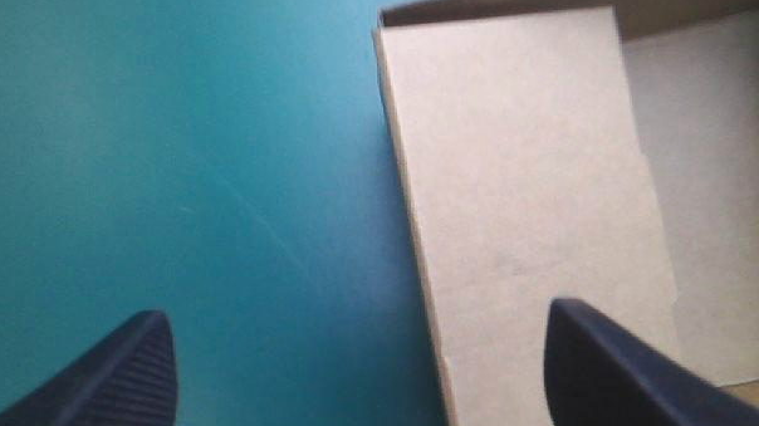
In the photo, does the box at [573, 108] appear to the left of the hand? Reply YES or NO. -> NO.
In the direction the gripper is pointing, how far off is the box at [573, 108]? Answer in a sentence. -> The box at [573, 108] lies ahead of the gripper tips, along the gripper axis, by 0.121 m.
